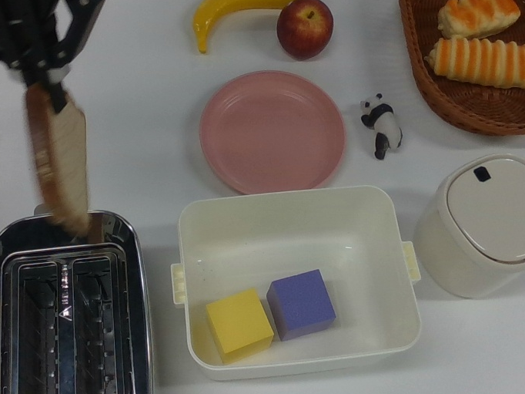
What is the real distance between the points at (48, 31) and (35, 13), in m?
0.022
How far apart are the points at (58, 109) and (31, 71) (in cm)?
3.5
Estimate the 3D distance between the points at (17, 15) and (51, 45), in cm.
3.6
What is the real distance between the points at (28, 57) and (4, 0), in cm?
5.0
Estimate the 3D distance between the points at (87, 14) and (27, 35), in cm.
5.0
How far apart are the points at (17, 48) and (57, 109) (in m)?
0.056
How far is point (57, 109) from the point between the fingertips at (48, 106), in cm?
1.2
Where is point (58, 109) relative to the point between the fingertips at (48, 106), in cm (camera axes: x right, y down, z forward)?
0.9, 0.3, -0.8
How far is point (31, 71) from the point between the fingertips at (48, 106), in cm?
3.3
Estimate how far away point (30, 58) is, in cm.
53.1
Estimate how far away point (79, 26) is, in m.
0.491
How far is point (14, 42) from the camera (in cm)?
50.8
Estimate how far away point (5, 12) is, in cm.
49.5
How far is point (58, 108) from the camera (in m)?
0.543
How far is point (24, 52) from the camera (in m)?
0.527
